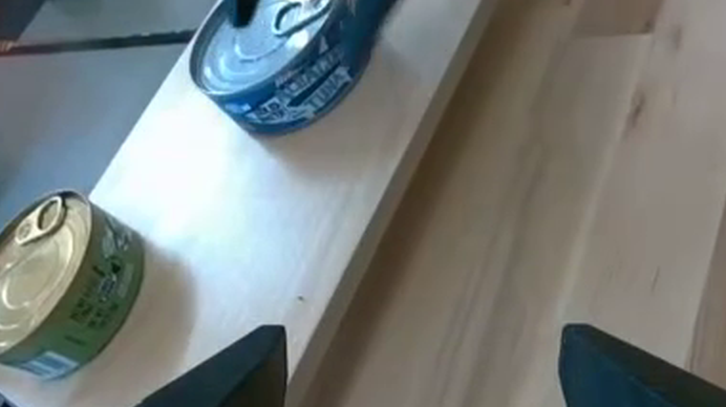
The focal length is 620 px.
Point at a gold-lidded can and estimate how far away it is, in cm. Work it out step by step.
Position in the image: (54, 287)
Endpoints: (3, 363), (104, 212)
Apparent size = sqrt((104 - 3)^2 + (363 - 212)^2) = 182 px
Real size ≈ 7.8 cm
Distance from the camera = focal length * real size / apparent size = 620 * 7.8 / 182 = 26.6 cm
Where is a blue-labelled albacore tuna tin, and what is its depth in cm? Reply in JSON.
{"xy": [270, 69], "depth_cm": 26.9}
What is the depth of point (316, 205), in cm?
26.2
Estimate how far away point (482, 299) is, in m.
0.252
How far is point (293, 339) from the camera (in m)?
0.232
